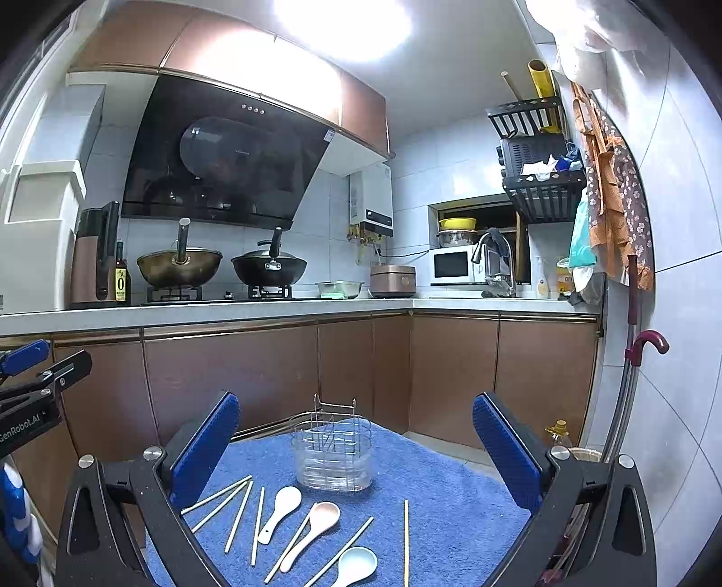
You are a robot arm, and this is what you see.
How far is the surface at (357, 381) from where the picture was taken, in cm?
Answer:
108.5 cm
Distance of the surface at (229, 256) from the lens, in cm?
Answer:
122.1 cm
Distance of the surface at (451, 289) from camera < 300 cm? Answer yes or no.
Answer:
Yes
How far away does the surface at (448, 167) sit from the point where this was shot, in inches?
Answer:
67.0 in
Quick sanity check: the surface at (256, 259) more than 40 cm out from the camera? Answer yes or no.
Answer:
Yes
